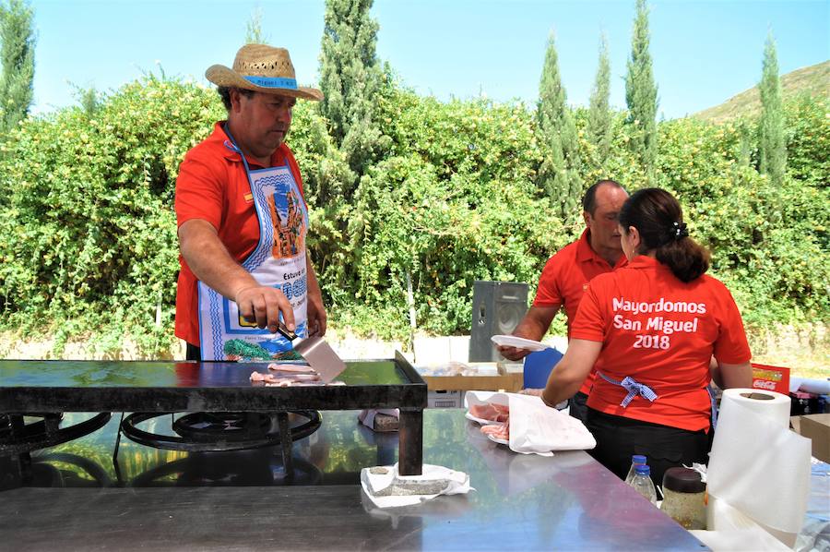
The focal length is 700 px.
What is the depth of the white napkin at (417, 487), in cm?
148.4
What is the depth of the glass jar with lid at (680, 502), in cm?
165.4
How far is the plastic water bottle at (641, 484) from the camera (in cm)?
184.9
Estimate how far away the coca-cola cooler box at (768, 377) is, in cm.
312.5
